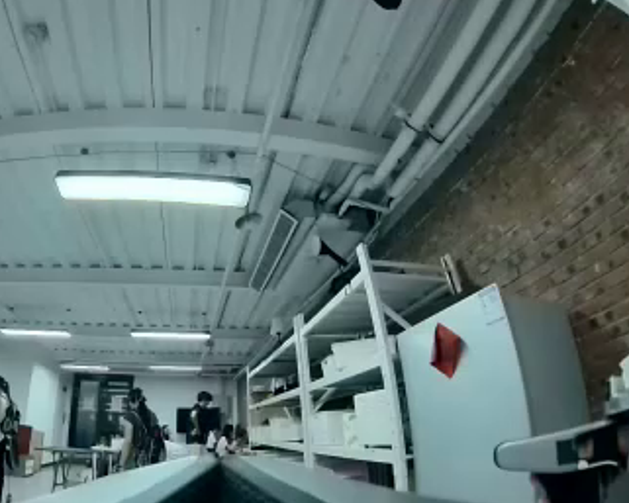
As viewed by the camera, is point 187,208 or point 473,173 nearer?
point 473,173

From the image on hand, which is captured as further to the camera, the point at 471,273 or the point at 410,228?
the point at 410,228

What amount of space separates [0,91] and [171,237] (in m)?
1.89

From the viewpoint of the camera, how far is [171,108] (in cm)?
161.3

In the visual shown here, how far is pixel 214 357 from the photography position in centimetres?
476.2

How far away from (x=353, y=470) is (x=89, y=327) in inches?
176.55

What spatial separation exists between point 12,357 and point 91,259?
341.6cm

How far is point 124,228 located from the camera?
7.770 feet

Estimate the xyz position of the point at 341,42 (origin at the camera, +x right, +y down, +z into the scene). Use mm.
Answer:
(212, -1159, 1586)

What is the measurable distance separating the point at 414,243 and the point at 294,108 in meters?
1.23

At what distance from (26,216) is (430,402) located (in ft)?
10.60

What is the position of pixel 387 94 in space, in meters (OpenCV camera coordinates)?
(0.498, -1.000, 1.928)

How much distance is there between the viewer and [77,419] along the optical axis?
3.48m

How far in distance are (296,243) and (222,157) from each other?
100.3cm

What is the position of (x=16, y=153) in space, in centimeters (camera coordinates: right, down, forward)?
(-198.3, -82.7, 139.8)

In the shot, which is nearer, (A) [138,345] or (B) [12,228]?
(B) [12,228]

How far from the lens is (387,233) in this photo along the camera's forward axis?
8.411 ft

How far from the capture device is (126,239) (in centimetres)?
252.2

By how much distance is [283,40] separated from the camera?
149.6cm

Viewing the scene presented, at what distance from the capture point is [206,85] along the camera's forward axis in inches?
62.58

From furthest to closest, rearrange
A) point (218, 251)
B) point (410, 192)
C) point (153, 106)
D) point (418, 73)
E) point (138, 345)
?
point (138, 345), point (218, 251), point (410, 192), point (418, 73), point (153, 106)

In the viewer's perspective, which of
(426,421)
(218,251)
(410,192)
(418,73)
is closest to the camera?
(426,421)

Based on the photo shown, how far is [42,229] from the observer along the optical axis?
205.4 cm
